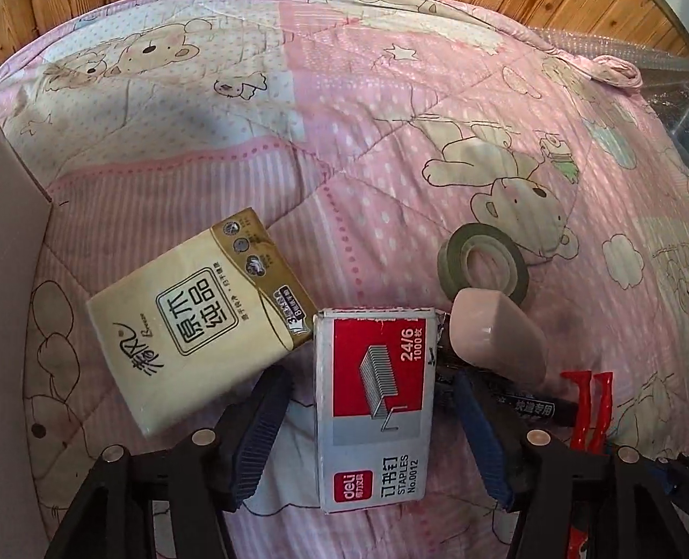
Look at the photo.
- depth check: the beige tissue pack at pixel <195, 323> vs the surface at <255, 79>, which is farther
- The surface at <255, 79>, I'd say.
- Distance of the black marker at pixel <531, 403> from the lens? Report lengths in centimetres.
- The depth is 11.8 centimetres.
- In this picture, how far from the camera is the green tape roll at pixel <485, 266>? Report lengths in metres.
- Roughly 0.153 metres.
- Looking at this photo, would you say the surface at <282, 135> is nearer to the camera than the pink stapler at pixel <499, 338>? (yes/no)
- No.
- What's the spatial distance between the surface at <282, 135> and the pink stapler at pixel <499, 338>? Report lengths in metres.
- My estimate is 0.142 metres.
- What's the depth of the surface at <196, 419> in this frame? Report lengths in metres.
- Its depth is about 0.107 metres.
